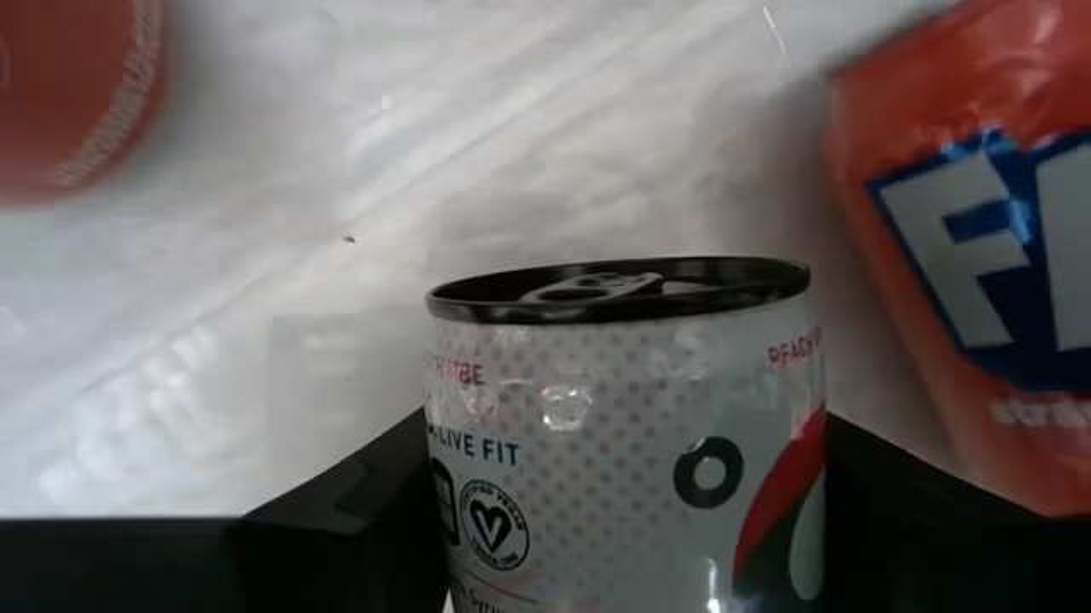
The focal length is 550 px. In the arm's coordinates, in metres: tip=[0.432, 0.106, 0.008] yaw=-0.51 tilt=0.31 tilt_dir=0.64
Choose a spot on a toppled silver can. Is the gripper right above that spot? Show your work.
Toppled silver can: pixel (623, 424)
Spot straight below the gripper: (601, 407)
Gap right in the picture: about -0.009 m (as if seen from straight overhead; perspective puts the point's pixel right of the landing spot)
Gap up in the picture: about 0.010 m (as if seen from straight overhead; perspective puts the point's pixel below the landing spot)
Picture right, in the arm's axes = (cos(yaw), sin(yaw)) = (cos(-0.51), sin(-0.51)) = (0.873, -0.488)
Picture up, in the arm's axes = (-sin(yaw), cos(yaw)) = (0.488, 0.873)
Move = gap right * picture right + gap up * picture up = -0.009 * (0.873, -0.488) + 0.010 * (0.488, 0.873) = (-0.003, 0.013) m
Goal = tip + move = (0.432, 0.106) + (-0.003, 0.013) = (0.429, 0.119) m
Distance to move = sqrt((-0.003)^2 + 0.013^2) = 0.013 m
Lined up (within 0.02 m)? 0.013 < 0.02, so yes
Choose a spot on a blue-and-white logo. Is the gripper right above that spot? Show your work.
Blue-and-white logo: pixel (964, 256)
Spot straight below the gripper: (601, 407)
Gap right in the picture: about 0.045 m
Gap up in the picture: about 0.028 m
Picture right, in the arm's axes = (cos(yaw), sin(yaw)) = (cos(-0.51), sin(-0.51)) = (0.873, -0.488)
Picture up, in the arm's axes = (-sin(yaw), cos(yaw)) = (0.488, 0.873)
Move = gap right * picture right + gap up * picture up = 0.045 * (0.873, -0.488) + 0.028 * (0.488, 0.873) = (0.053, 0.002) m
Goal = tip + move = (0.432, 0.106) + (0.053, 0.002) = (0.485, 0.108) m
Distance to move = sqrt(0.053^2 + 0.002^2) = 0.053 m
Lined up (within 0.02 m)? 0.053 >= 0.02, so no
